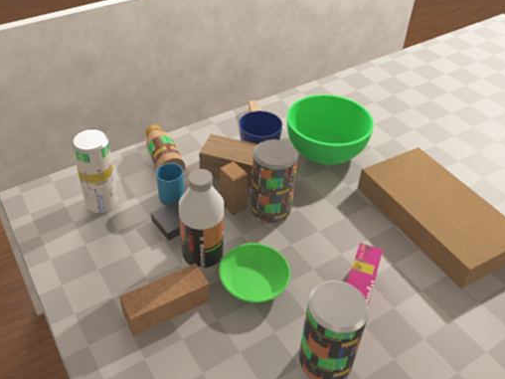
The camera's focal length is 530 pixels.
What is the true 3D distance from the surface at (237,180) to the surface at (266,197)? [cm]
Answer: 5.2 cm.
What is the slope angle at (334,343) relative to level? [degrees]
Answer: 90 deg.
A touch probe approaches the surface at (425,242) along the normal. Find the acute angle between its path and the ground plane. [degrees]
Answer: 0 deg.
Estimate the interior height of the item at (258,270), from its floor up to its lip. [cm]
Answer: 2.0 cm.
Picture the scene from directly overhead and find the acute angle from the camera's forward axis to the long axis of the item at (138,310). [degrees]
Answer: 56 deg.
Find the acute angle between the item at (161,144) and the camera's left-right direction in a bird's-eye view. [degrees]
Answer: 65 deg.
